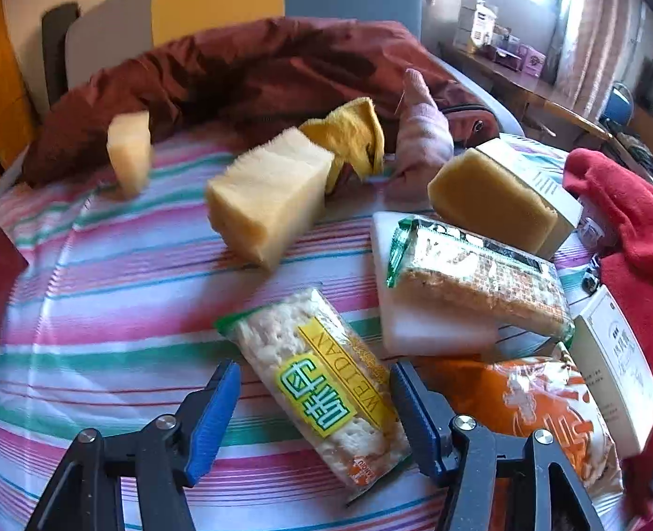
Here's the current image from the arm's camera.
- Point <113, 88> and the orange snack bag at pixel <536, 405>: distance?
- 390 millimetres.
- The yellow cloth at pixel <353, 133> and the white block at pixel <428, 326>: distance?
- 130 millimetres.
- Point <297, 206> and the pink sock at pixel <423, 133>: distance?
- 117 millimetres.
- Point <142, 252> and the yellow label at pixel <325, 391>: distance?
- 155 millimetres.
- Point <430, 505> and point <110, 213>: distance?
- 303 millimetres.
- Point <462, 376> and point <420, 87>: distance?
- 217 millimetres.
